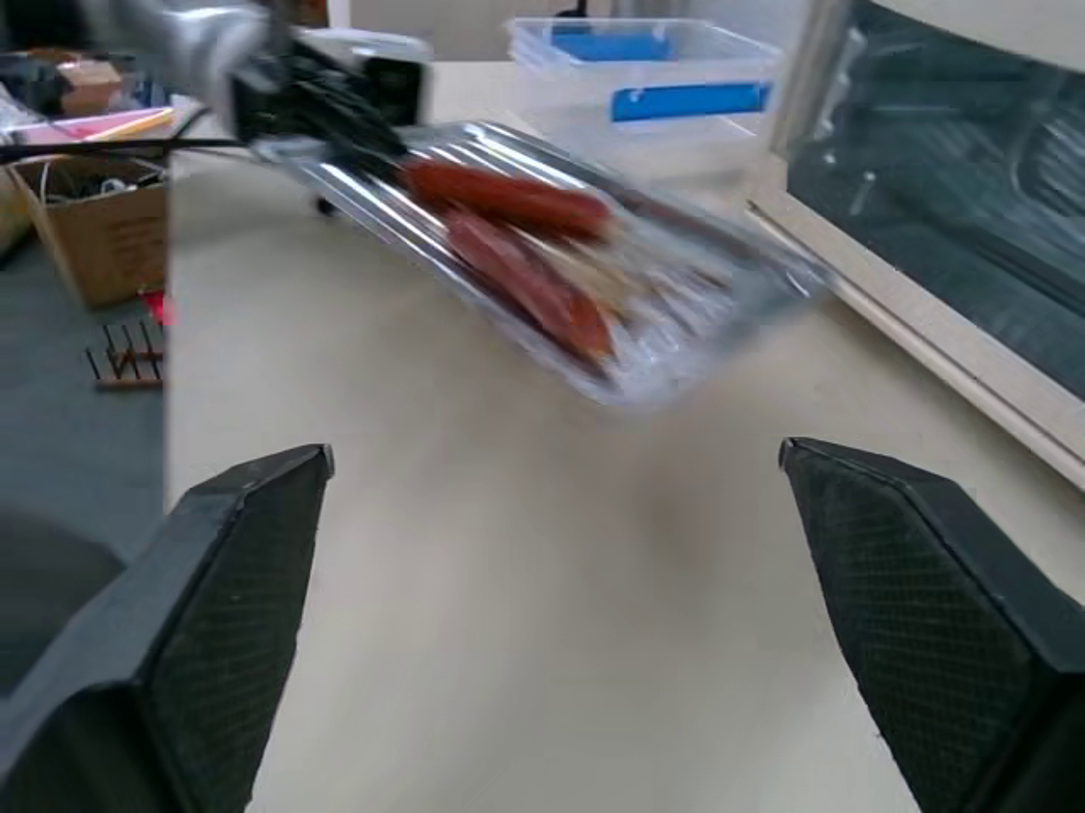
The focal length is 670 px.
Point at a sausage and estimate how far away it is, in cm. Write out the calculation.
Location: (545, 210)
Edge pixels: (500, 220), (510, 179)
Apparent size = √((510 − 500)² + (220 − 179)²) = 42 px
Physical size ≈ 1.8 cm
Depth = focal length × physical size ÷ apparent size = 670 × 1.8 ÷ 42 = 28.7 cm
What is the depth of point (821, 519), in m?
0.092
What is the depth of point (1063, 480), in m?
0.303
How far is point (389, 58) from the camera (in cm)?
35.9
